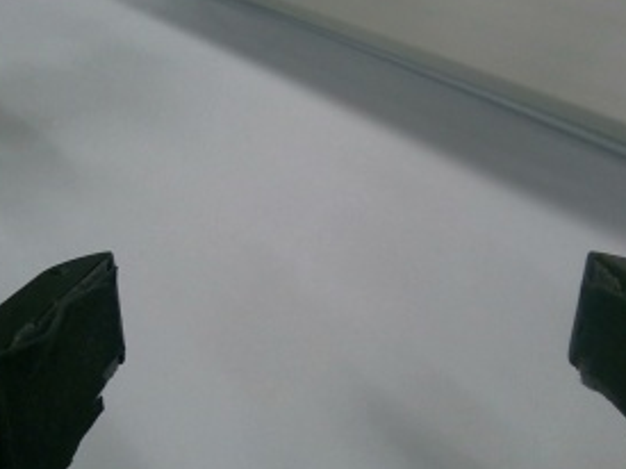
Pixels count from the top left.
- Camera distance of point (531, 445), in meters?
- about 0.149 meters
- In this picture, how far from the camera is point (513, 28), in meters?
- about 0.250 meters
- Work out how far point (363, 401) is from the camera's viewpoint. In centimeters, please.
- about 16.4 centimeters
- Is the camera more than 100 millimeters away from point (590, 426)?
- yes
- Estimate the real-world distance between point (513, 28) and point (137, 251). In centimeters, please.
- about 21.2 centimeters
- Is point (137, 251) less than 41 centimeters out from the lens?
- yes
